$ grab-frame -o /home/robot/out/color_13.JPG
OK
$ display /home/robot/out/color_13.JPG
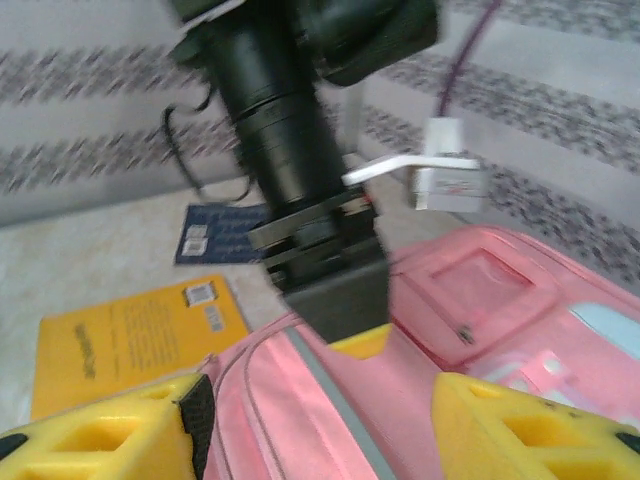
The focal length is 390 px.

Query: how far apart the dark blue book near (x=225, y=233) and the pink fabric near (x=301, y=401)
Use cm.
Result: I'd say 37.6 centimetres.
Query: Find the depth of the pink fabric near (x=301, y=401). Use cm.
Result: Roughly 28.2 centimetres.
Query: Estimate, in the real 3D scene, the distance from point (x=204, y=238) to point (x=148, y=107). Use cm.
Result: 26.8 centimetres
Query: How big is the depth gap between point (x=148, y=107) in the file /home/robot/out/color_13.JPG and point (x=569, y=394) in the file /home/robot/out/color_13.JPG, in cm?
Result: Something like 38.4 centimetres.
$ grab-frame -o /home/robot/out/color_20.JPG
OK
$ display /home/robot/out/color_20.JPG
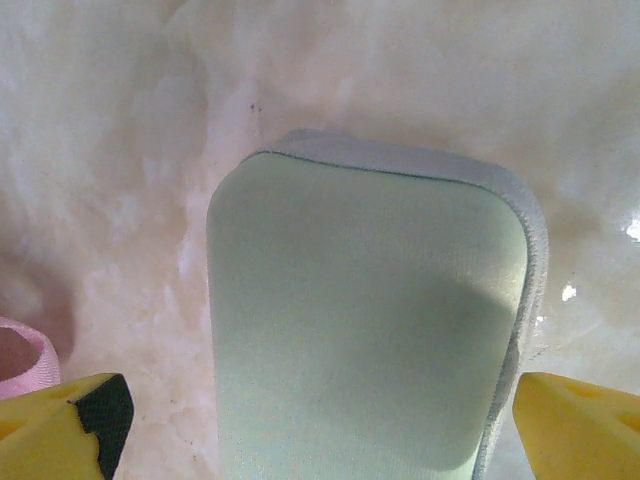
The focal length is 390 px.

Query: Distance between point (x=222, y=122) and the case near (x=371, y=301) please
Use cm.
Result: Roughly 7.7 centimetres in a straight line.
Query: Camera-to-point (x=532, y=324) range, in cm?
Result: I'd say 12.0 centimetres.
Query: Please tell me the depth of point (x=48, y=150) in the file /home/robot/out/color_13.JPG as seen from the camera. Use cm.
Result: 62.5 centimetres or so.
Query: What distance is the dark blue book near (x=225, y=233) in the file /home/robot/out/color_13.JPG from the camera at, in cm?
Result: 61.0 centimetres, roughly.
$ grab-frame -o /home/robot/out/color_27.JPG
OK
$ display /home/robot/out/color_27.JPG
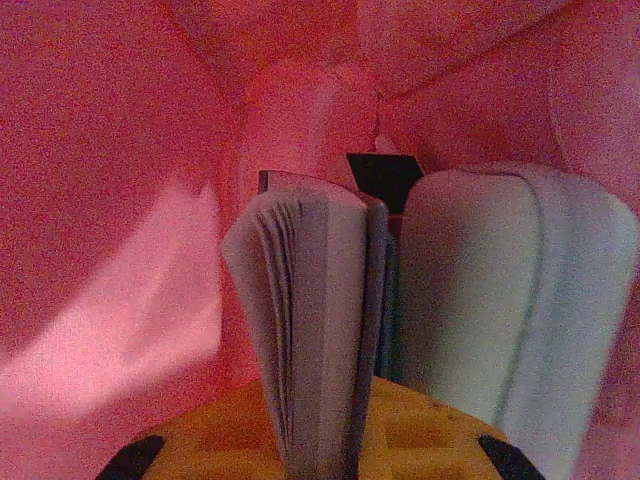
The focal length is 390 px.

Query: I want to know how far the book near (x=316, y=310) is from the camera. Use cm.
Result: The depth is 5.5 centimetres.
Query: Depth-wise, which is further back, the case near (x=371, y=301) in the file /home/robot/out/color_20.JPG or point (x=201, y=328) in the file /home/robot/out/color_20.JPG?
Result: Point (x=201, y=328) in the file /home/robot/out/color_20.JPG, I'd say.
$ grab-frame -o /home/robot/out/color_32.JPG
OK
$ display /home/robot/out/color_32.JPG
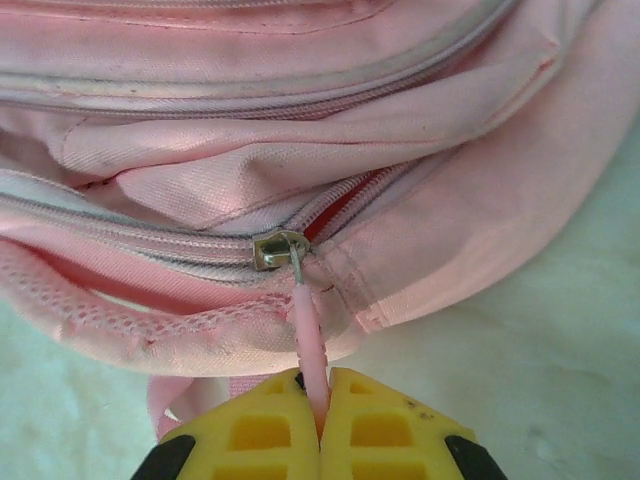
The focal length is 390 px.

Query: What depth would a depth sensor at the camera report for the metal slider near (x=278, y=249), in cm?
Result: That's 10.5 centimetres.
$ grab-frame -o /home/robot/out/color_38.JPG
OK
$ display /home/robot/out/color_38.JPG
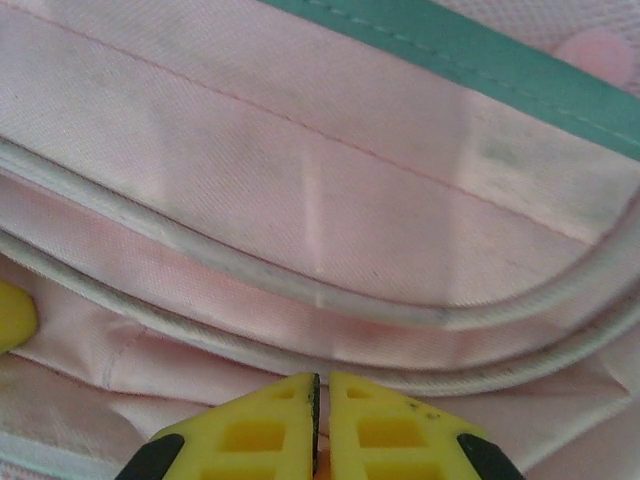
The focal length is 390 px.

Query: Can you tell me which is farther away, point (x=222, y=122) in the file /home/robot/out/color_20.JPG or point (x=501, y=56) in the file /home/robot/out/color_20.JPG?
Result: Point (x=222, y=122) in the file /home/robot/out/color_20.JPG is more distant.
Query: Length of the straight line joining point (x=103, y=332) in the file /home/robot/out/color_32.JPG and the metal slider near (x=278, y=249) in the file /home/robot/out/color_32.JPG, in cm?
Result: Best guess: 5.9 centimetres.
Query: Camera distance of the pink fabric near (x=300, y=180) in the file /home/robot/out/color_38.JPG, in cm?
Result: The pink fabric near (x=300, y=180) in the file /home/robot/out/color_38.JPG sits about 8.1 centimetres away.
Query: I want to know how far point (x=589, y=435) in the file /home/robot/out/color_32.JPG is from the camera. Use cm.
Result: Estimated at 12.3 centimetres.
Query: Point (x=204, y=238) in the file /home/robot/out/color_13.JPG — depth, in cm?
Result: I'd estimate 59.6 centimetres.
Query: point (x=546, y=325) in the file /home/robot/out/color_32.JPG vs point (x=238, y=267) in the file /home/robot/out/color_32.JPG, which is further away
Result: Farther: point (x=546, y=325) in the file /home/robot/out/color_32.JPG
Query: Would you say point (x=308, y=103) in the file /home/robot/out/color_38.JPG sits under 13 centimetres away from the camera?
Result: yes
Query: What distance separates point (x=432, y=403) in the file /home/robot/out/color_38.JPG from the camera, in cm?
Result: Around 9.8 centimetres.
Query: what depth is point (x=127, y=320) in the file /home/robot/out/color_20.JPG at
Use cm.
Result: Close to 17.1 centimetres.
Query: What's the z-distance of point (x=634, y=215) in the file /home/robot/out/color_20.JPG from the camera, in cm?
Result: Looks like 10.3 centimetres.
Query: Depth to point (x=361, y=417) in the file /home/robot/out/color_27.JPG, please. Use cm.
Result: 6.2 centimetres, roughly.
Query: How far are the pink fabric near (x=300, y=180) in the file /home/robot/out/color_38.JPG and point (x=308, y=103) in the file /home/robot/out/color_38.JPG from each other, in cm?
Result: They're about 1.5 centimetres apart.
